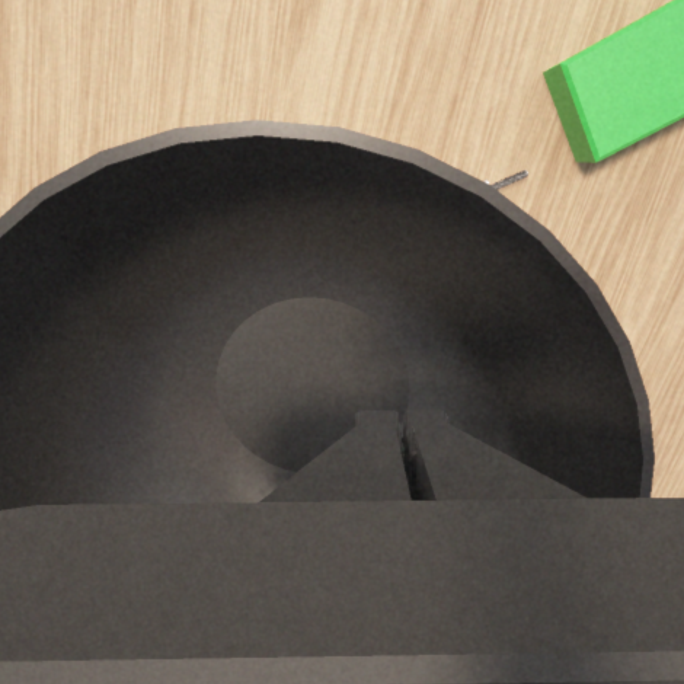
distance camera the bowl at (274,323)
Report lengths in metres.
Close to 0.209 metres.

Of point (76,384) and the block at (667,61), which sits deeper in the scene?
Point (76,384) is farther.

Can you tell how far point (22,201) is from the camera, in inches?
Approximately 4.7 inches.

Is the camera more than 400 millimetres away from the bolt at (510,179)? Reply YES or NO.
NO

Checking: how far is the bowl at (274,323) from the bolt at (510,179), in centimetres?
Straight line: 10.3 centimetres.

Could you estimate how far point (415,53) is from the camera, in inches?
Its depth is about 7.0 inches.

